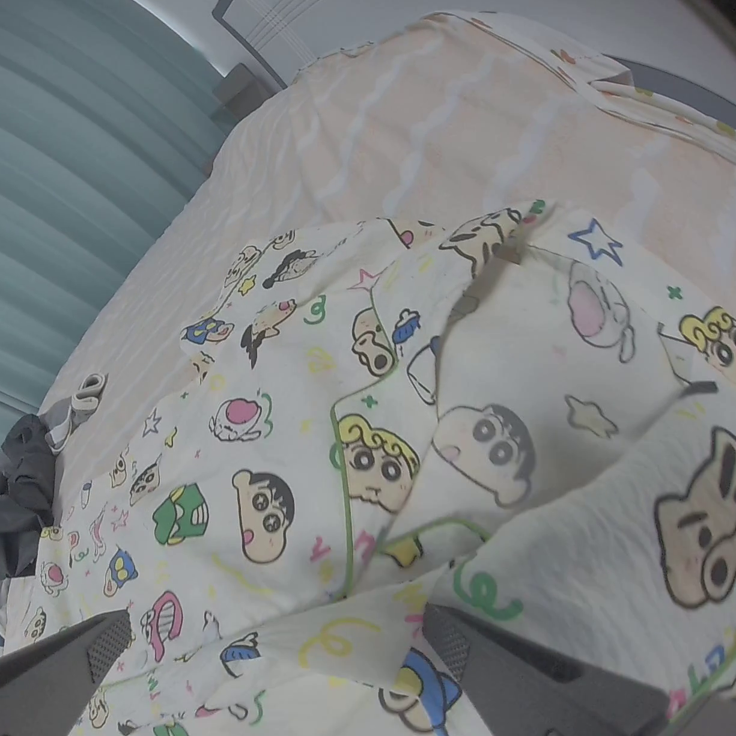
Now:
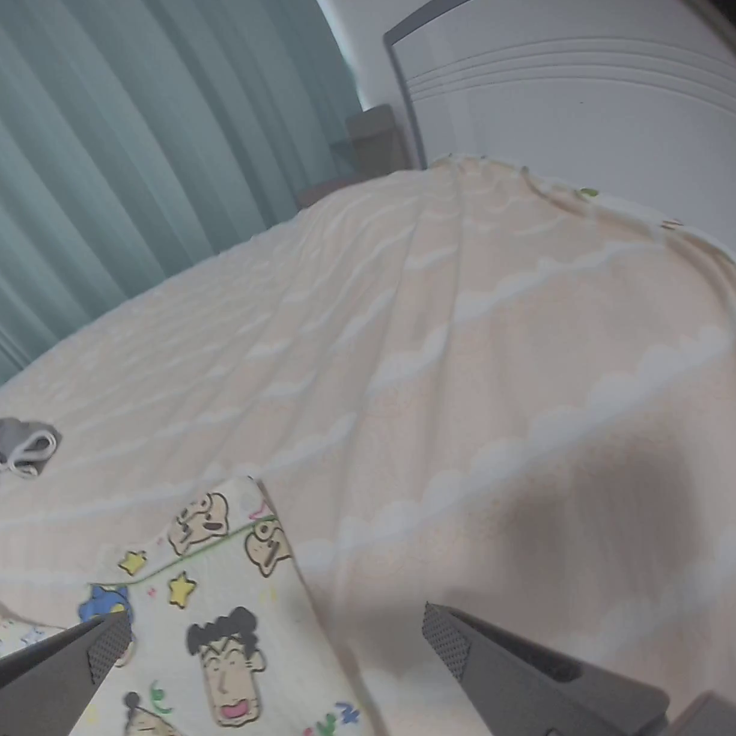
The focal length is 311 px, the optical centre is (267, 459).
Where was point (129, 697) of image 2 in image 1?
[240, 337]
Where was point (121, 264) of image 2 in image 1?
[83, 286]
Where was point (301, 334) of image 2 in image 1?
[255, 193]
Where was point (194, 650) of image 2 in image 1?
[270, 284]
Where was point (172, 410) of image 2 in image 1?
[190, 280]
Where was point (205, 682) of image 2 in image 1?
[284, 282]
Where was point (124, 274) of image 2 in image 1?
[88, 292]
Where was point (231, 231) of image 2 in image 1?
[162, 218]
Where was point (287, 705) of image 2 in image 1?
[332, 244]
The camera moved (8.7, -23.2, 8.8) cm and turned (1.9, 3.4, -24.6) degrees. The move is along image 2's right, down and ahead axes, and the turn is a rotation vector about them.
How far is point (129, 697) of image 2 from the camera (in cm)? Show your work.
Same point in image 1: (240, 337)
Lens distortion: too large to triangulate
Depth by eye ≈ 14.7 cm
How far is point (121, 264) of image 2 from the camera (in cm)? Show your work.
Same point in image 1: (83, 286)
Lens distortion: too large to triangulate
Depth by eye ≈ 102.0 cm
